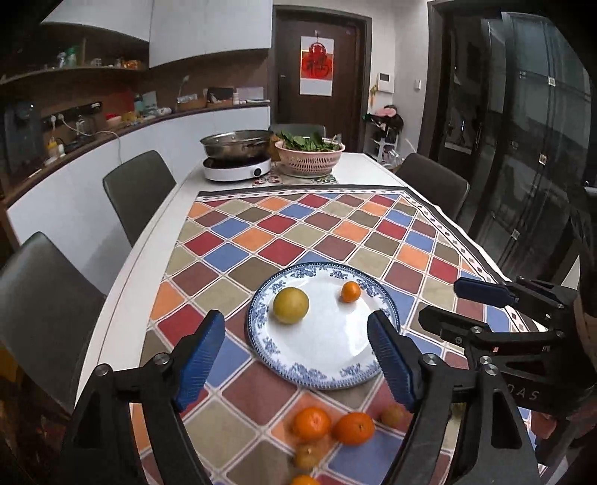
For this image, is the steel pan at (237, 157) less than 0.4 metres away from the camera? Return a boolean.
false

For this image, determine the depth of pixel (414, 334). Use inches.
Its depth is about 11.7 inches.

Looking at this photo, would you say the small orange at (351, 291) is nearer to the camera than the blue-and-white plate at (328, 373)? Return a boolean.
false

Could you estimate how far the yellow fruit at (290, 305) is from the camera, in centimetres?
Roughly 29.2 centimetres from the viewpoint.

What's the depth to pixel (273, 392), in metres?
I'd say 0.235 metres.

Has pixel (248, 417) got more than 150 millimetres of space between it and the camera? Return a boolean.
true

